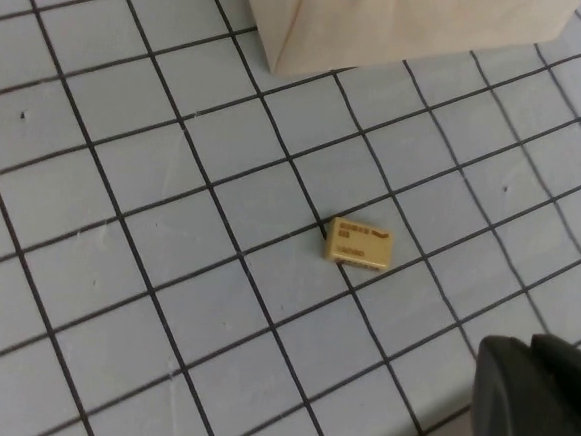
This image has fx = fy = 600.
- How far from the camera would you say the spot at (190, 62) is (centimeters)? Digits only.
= 34.6
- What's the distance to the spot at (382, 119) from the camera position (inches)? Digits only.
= 14.3
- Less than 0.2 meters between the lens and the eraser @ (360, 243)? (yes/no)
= No
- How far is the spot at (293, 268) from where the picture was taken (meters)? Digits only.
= 0.323
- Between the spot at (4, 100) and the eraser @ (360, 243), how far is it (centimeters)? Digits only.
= 20.0
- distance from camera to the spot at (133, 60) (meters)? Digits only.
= 0.339
